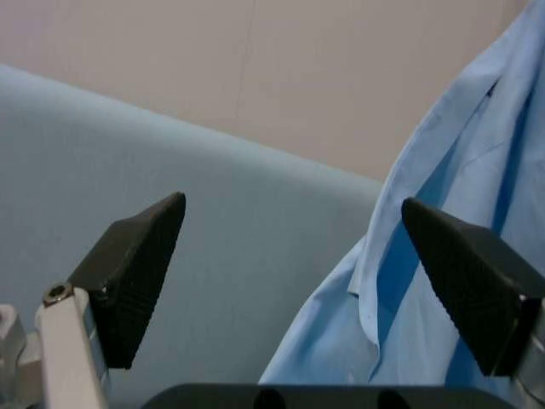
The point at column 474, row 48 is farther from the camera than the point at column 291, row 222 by 0.213 m.
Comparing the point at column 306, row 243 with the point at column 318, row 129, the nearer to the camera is the point at column 306, row 243.
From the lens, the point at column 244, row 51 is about 0.585 m away.
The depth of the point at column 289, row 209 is 0.555 m.
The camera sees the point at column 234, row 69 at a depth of 0.585 m.
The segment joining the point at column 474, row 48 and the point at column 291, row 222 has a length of 0.679 m.
